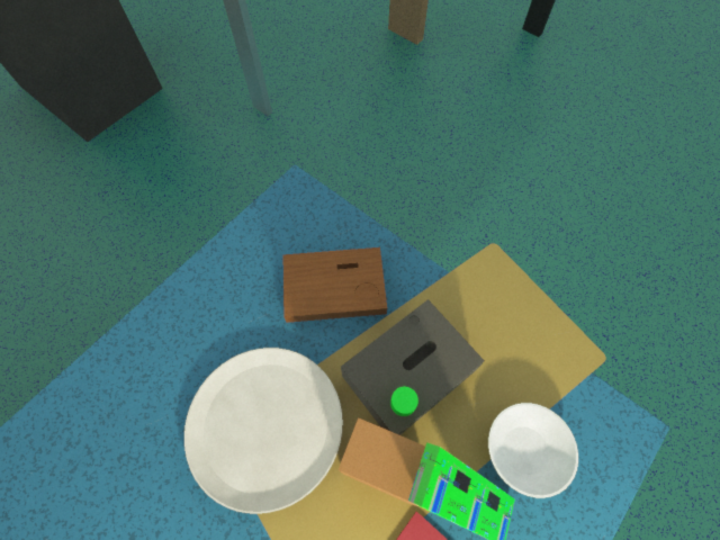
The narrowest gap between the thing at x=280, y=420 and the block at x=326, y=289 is 5.2 cm.
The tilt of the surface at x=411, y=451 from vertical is 90°.
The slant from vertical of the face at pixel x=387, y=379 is 90°.
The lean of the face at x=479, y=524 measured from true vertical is 36°.
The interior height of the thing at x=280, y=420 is 1.5 cm.
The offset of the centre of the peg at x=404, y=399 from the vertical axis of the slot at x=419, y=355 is 7.6 cm.
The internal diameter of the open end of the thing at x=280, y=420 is 23.7 cm.
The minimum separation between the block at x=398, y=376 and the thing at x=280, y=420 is 2.1 cm.
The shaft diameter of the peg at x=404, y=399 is 3.7 cm.
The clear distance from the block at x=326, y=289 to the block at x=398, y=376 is 3.9 cm.
